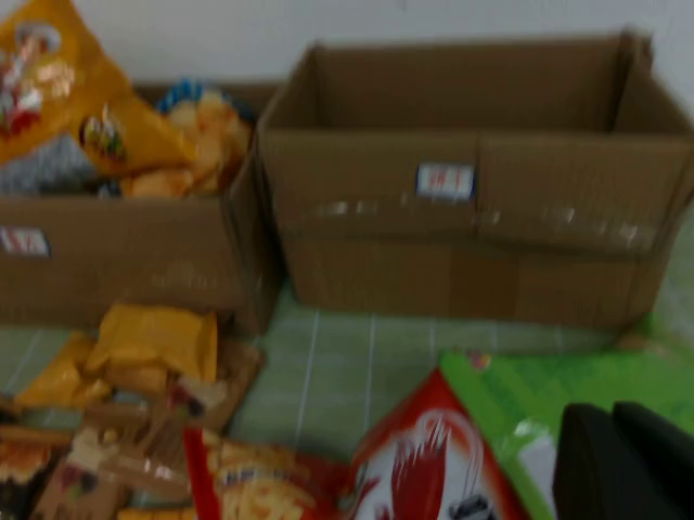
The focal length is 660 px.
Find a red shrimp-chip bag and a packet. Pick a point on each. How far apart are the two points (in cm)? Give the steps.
Red shrimp-chip bag: at (425, 465), depth ≈ 35.8 cm
Packet: at (63, 385), depth ≈ 48.7 cm
Difference in the image plane ≈ 25.2 cm
Depth difference = 48.7 − 35.8 = 12.9 cm
Total distance = √(difference in the image plane² + depth difference²) = √(25.2² + 12.9²) = 28.3 cm
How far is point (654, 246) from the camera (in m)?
0.447
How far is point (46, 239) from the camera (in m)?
0.489
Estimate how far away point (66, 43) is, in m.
0.473
